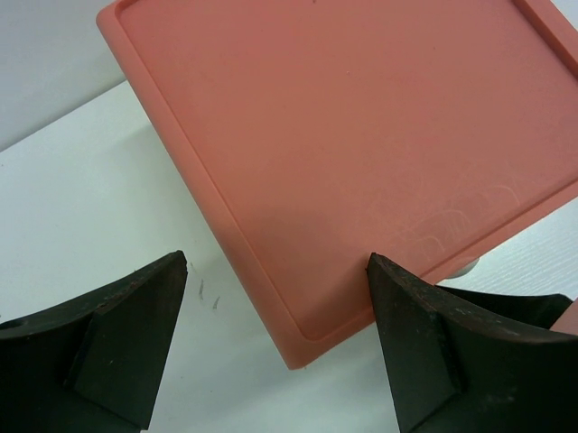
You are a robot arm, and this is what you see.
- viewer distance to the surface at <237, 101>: 0.164 m
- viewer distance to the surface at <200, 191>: 0.159 m
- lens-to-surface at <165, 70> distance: 0.168 m
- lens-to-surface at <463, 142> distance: 0.152 m
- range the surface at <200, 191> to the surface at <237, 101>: 0.046 m
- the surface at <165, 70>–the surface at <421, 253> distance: 0.144 m
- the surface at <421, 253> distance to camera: 0.148 m
